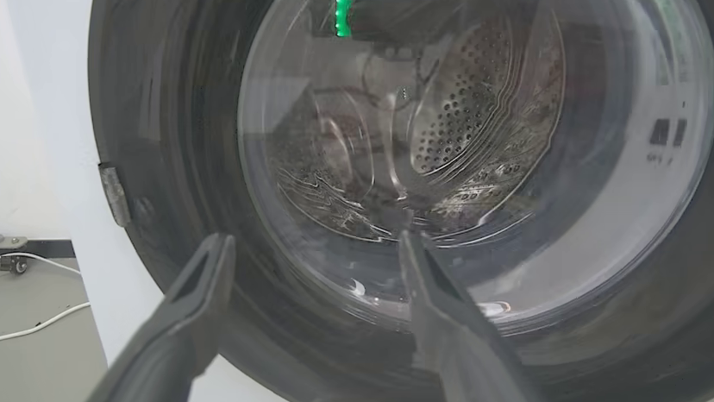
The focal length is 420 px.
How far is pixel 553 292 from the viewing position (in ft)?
1.329

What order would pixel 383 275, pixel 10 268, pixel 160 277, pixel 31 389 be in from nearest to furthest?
pixel 160 277, pixel 383 275, pixel 31 389, pixel 10 268

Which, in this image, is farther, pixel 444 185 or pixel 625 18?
pixel 444 185

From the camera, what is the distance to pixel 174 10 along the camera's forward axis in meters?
0.266

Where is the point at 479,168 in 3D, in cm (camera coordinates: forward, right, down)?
(41.5, 11.6, -3.0)

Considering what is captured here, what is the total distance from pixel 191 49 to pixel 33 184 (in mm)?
897

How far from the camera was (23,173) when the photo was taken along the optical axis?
35.55 inches

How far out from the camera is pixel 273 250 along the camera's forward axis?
1.218ft

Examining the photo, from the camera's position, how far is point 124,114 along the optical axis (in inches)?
11.16

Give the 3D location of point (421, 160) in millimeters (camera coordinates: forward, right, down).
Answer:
(408, 60, -37)

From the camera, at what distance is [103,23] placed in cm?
26.1

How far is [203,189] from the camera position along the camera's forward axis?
1.071 ft

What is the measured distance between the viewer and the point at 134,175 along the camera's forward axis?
0.300 meters

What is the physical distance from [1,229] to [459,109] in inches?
44.06

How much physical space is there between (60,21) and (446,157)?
12.89 inches

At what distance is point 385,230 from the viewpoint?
434 mm

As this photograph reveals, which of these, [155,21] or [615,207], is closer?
[155,21]

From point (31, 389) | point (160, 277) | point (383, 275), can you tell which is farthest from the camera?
point (31, 389)

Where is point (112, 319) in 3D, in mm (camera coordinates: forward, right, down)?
(388, -236, 115)

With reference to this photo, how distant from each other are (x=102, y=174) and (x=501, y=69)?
0.329 m

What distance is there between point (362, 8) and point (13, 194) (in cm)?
100.8

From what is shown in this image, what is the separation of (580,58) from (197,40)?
29.6 cm

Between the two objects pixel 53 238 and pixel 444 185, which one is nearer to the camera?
pixel 444 185
